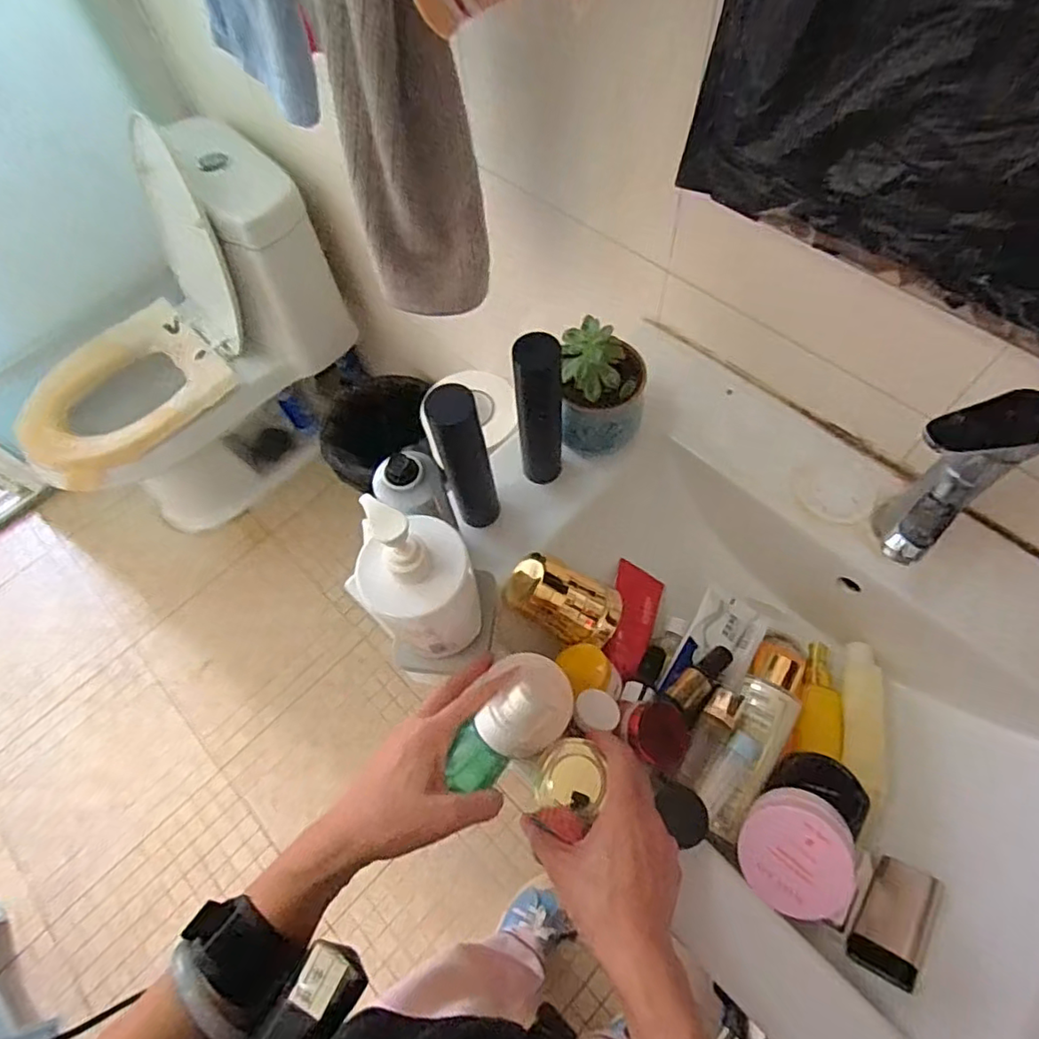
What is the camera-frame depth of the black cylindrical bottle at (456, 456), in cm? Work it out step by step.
Edge pixels: (444, 383), (478, 529)
True size parallel to the image plane ≈ 13.5 cm
Apparent size = sqrt((478 - 444)^2 + (529 - 383)^2) = 150 px
Focal length ≈ 590 px
Depth = focal length * true size / apparent size = 590 * 13.5 / 150 = 53.1 cm
